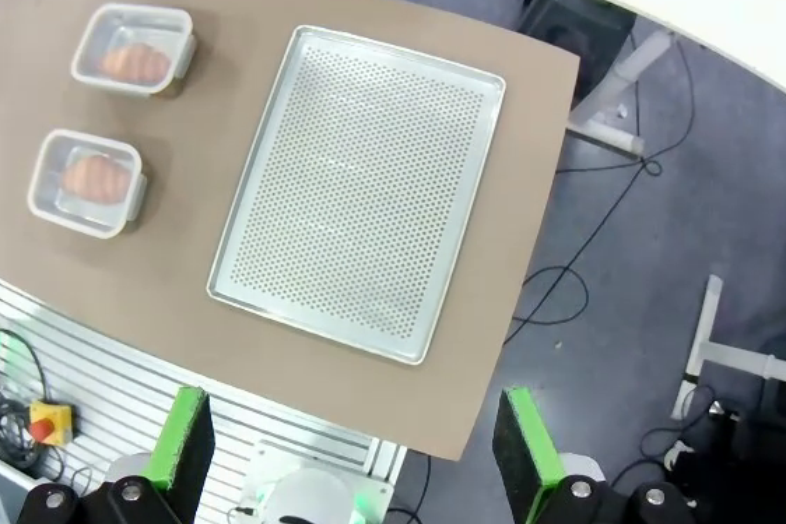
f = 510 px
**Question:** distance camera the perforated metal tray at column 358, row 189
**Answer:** I'd estimate 669 mm.

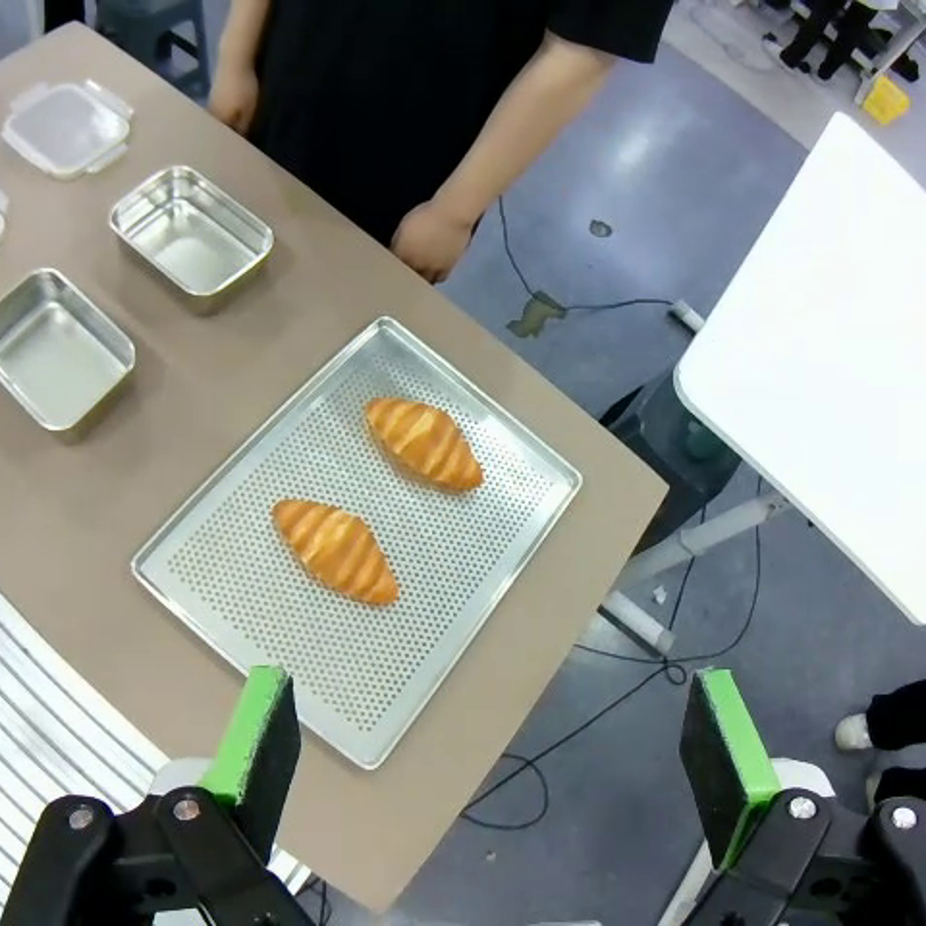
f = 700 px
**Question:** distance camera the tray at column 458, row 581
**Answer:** I'd estimate 726 mm.

